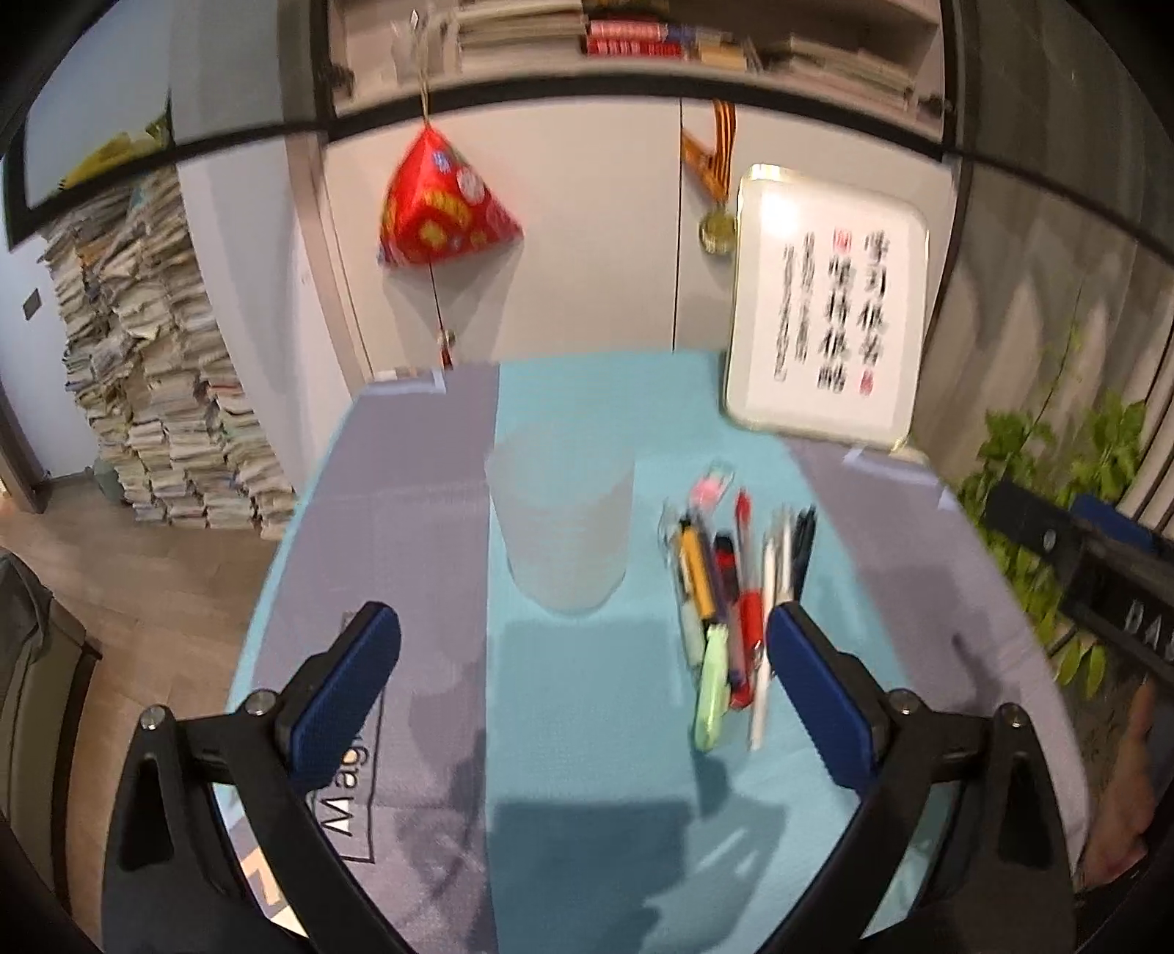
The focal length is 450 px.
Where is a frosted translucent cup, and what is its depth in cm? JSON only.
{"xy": [562, 525], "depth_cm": 20.4}
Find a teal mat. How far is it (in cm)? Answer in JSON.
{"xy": [588, 720], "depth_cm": 21.2}
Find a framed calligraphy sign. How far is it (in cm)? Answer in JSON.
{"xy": [826, 309], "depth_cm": 33.9}
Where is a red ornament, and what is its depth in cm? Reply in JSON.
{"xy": [441, 206], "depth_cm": 42.4}
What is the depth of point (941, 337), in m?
0.693
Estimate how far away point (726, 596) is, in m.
0.258
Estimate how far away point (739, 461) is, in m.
0.356
